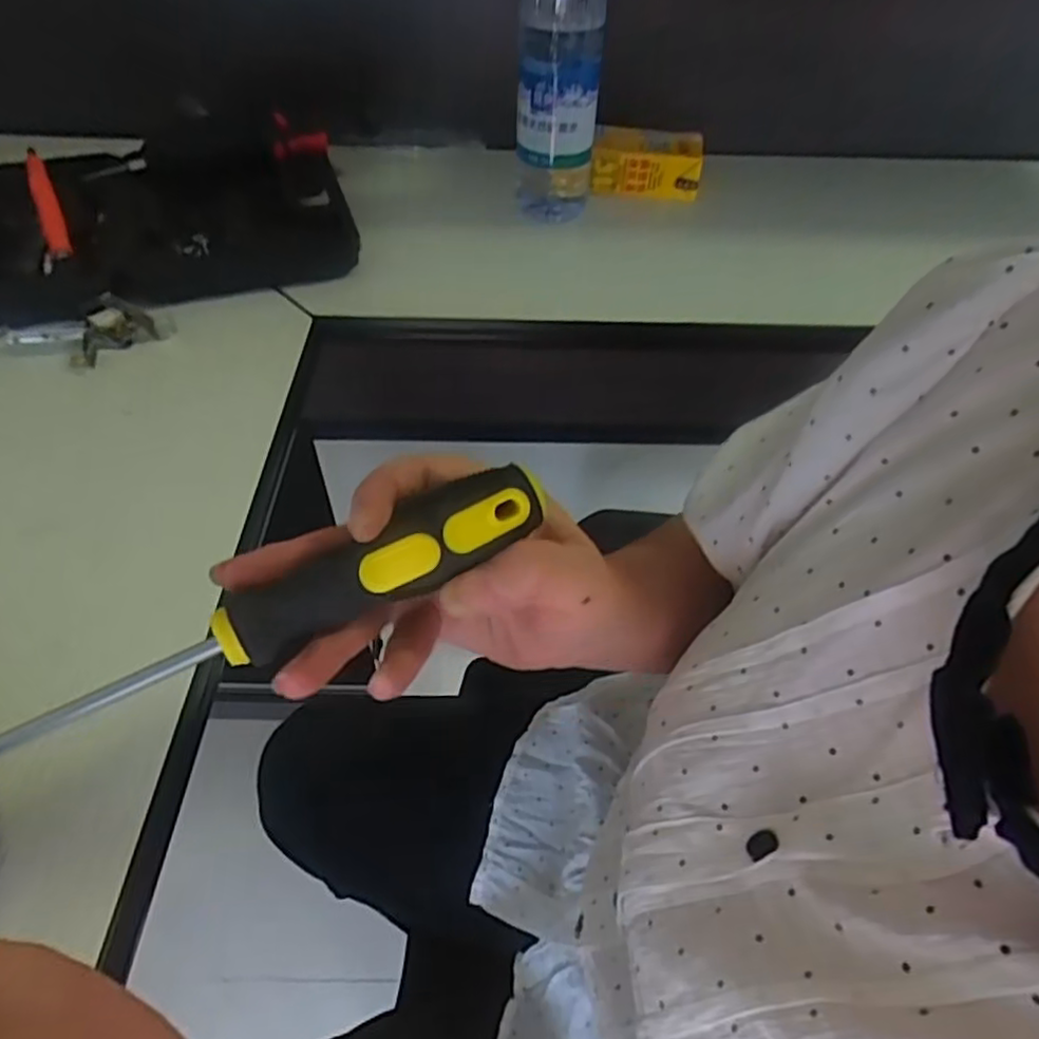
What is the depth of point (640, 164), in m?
0.593
